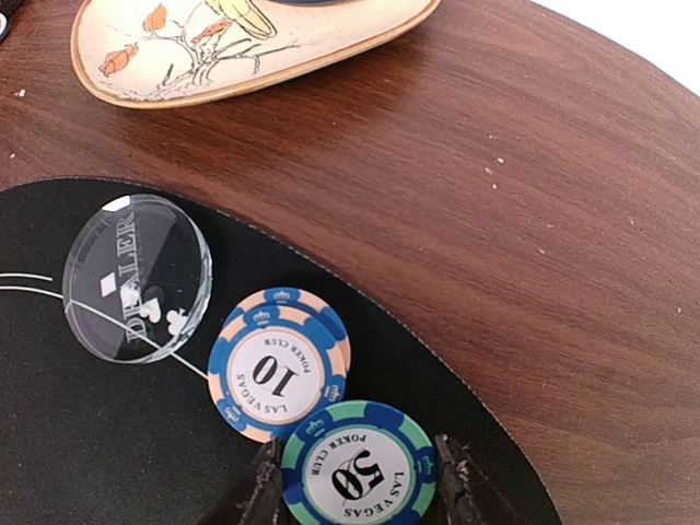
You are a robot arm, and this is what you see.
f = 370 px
Q: How far away does the surface at (374, 426) sit from the point where this was shot?
A: 88 millimetres
Q: How far away from the viewer does the surface at (508, 442) sit?
A: 107 millimetres
Q: whether the surface at (641, 42) is farther from the viewer than the surface at (643, 249)
Return a boolean.
A: True
Q: Depth to the surface at (506, 369), please.
A: 117 millimetres
Q: Is it the case that the surface at (307, 493) is closer to the camera than the surface at (193, 195)? Return a boolean.
A: True
